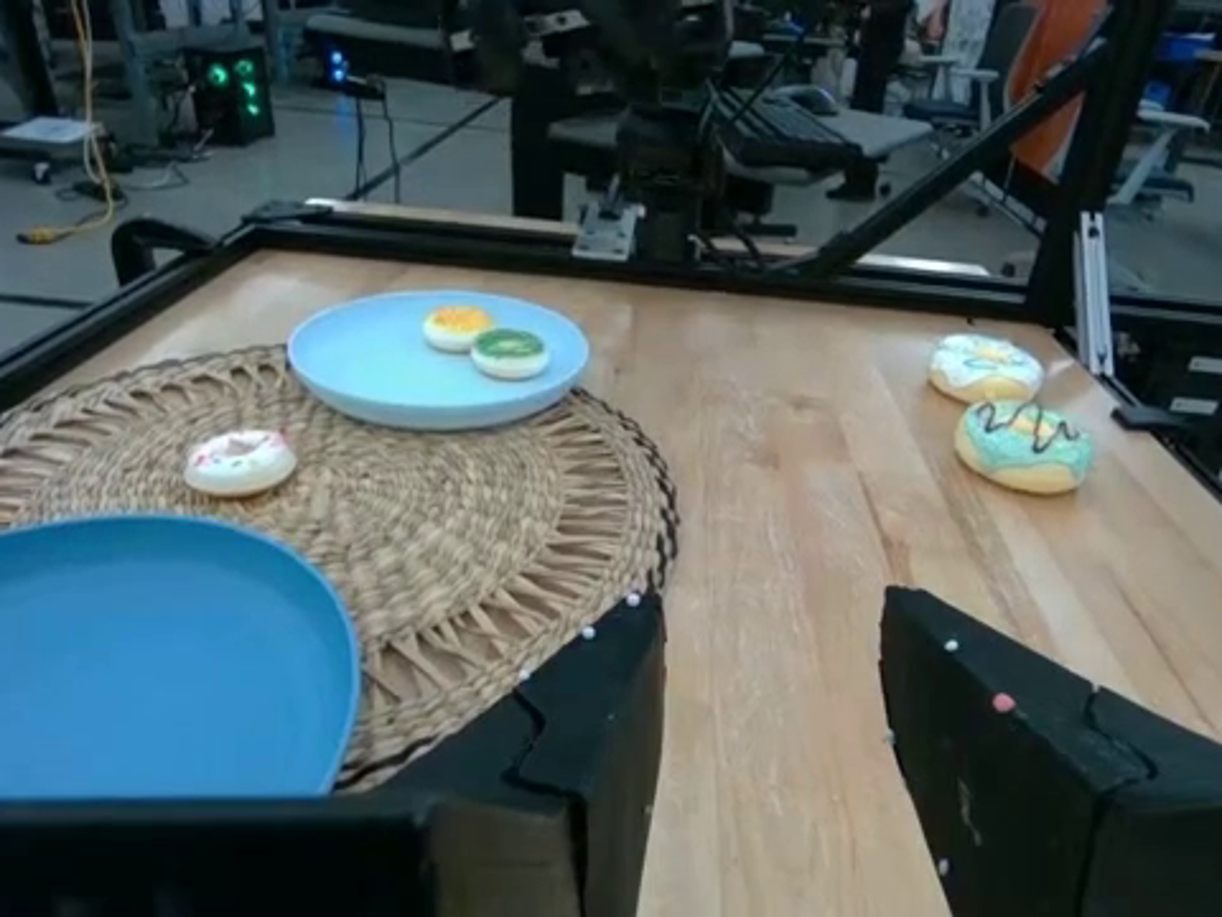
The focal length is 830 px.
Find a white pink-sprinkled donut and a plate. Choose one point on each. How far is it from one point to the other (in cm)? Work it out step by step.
White pink-sprinkled donut: pixel (243, 459), depth ≈ 39.9 cm
Plate: pixel (395, 383), depth ≈ 50.9 cm
Difference across the image ≈ 6.0 cm
Depth difference = 50.9 - 39.9 = 11.0 cm
Straight-line distance = sqrt(difference across the image^2 + depth difference^2) = sqrt(6.0^2 + 11.0^2) = 12.5 cm
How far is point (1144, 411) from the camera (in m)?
0.599
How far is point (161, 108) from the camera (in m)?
3.638
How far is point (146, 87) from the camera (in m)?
3.537
